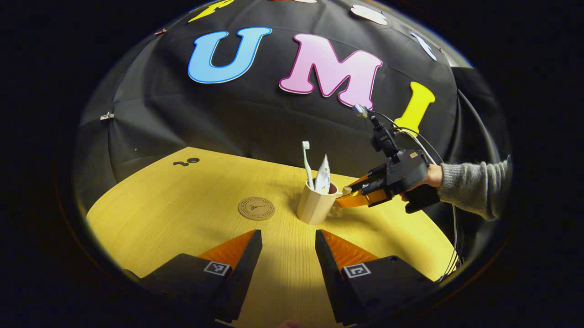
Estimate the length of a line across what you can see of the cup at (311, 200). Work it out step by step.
True size ≈ 6.8 cm
Edges: (300, 197), (331, 206)
Size in pixels = √((331 - 300)² + (206 - 197)²) = 32 px
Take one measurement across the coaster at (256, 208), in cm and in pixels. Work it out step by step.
True size ≈ 8.8 cm
Edges: (237, 208), (274, 208)
Size in pixels = 274 - 237 = 37 px
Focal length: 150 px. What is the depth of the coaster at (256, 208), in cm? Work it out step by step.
Depth = focal length · true size / size in pixels = 150 · 8.8 / 37 = 35.7 cm
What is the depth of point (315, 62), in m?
0.368
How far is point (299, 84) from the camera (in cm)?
42.0
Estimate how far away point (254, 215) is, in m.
0.306
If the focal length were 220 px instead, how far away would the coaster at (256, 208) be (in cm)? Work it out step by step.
Depth = focal length · true size / size in pixels = 220 · 8.8 / 37 = 52.3 cm
